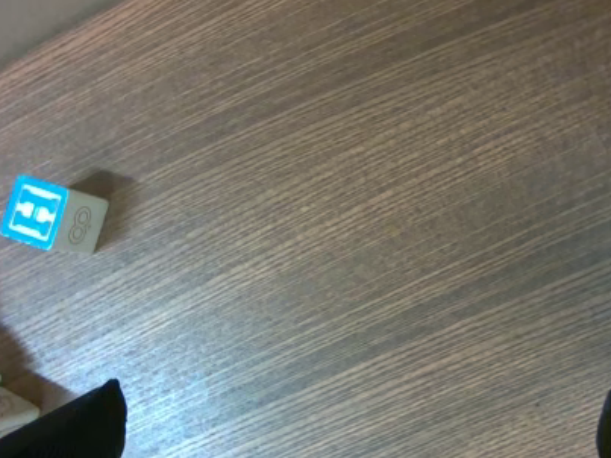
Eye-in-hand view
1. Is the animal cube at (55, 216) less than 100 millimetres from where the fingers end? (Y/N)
N
